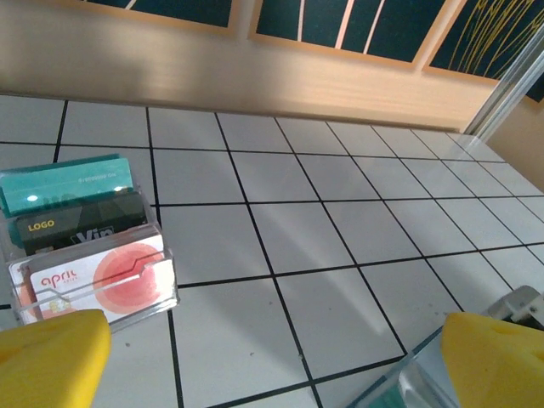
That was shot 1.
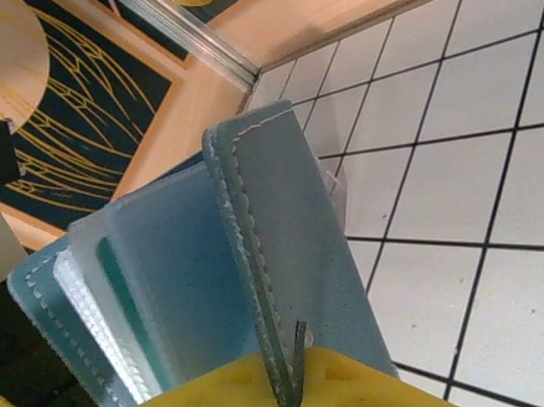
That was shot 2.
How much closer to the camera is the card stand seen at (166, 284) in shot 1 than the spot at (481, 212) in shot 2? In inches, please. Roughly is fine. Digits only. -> 4
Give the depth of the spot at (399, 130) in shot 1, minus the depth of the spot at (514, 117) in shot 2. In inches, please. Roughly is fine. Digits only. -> 11
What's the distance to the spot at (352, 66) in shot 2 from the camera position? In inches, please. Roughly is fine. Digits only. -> 24
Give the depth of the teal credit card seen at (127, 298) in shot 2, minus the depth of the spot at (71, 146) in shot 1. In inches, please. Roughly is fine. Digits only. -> -10
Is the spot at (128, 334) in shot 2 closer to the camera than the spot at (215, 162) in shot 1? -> yes
